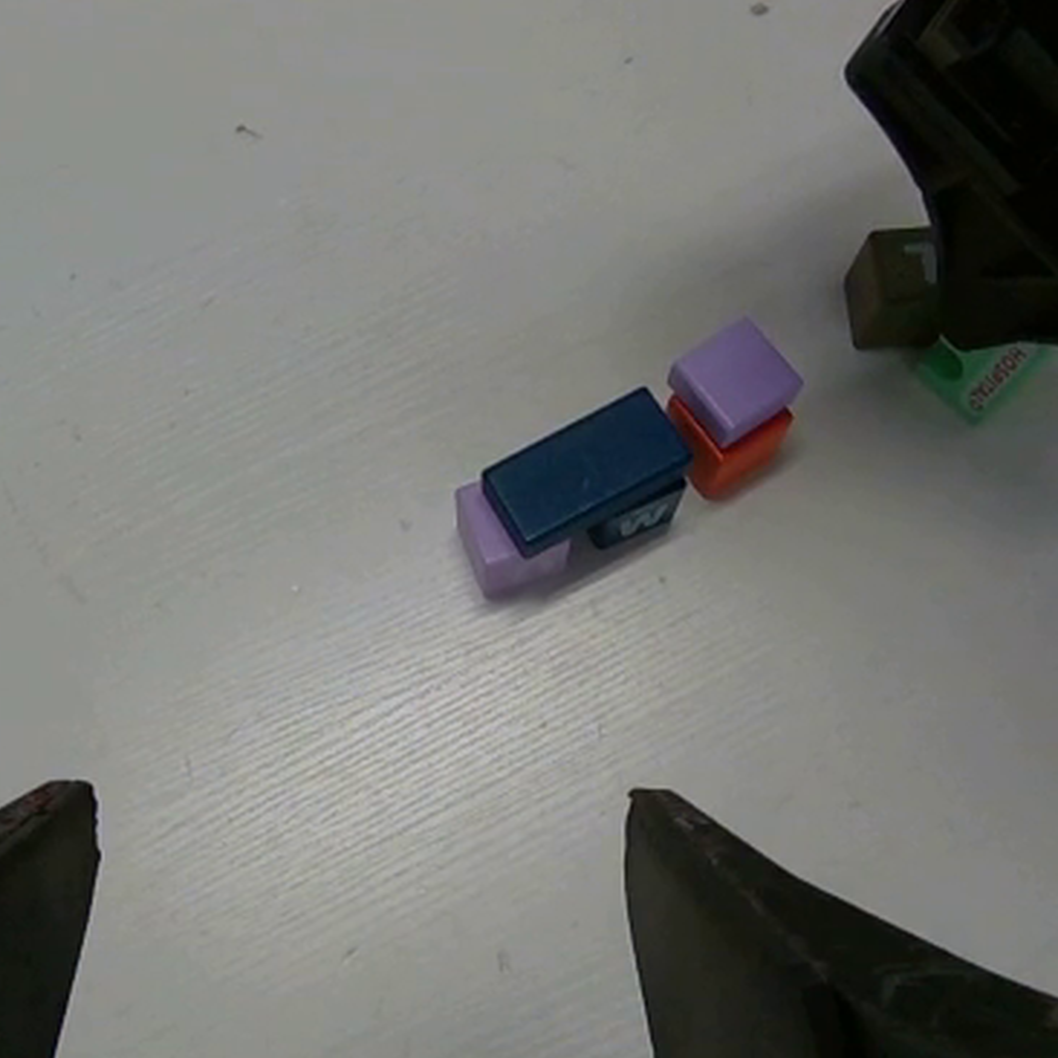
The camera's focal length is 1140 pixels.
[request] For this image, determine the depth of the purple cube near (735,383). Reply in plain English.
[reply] The range from the camera to the purple cube near (735,383) is 35.4 cm.
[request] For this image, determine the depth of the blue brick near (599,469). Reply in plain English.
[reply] The range from the camera to the blue brick near (599,469) is 35.1 cm.
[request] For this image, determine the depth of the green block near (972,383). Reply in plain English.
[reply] The range from the camera to the green block near (972,383) is 37.6 cm.
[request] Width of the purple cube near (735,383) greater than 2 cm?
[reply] yes
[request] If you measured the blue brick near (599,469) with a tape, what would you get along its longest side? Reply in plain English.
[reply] At full length, the blue brick near (599,469) measures close to 6.1 cm.
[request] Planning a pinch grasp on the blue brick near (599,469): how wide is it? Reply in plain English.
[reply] The real width of the blue brick near (599,469) is roughly 3.1 cm.
